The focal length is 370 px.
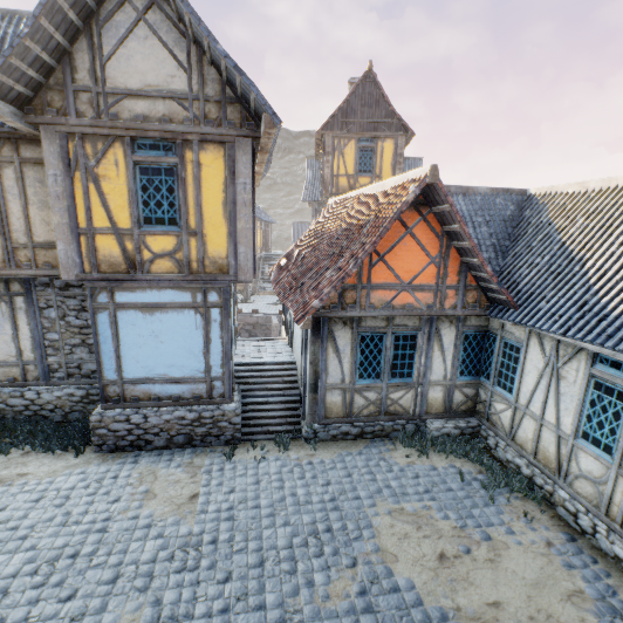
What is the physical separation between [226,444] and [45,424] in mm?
4744

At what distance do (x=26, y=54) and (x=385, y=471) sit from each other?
10.3 m

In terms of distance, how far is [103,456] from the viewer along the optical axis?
842cm

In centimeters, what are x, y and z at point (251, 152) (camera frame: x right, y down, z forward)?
(-128, -333, 811)

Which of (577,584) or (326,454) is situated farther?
(326,454)

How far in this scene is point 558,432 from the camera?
736cm

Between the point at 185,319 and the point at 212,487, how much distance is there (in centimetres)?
369

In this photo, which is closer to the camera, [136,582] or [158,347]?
[136,582]

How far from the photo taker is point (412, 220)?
8.17m

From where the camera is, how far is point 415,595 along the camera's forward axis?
17.5ft

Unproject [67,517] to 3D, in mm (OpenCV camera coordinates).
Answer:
(-4457, 3761, 6564)

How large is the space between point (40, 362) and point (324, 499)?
805cm

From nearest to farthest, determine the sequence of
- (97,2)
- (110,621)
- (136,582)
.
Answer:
(110,621)
(136,582)
(97,2)

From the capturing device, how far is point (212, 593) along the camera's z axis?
17.2 ft

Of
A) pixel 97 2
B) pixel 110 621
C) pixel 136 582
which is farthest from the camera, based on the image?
pixel 97 2

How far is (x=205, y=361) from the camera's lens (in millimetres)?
8774

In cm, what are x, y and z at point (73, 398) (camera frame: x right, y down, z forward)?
(-634, 234, 974)

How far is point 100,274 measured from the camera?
801 centimetres

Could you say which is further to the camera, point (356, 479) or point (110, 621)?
point (356, 479)

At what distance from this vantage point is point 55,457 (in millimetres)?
8309

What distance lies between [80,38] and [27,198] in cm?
345

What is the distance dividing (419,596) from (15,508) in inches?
286

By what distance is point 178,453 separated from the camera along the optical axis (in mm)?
8603
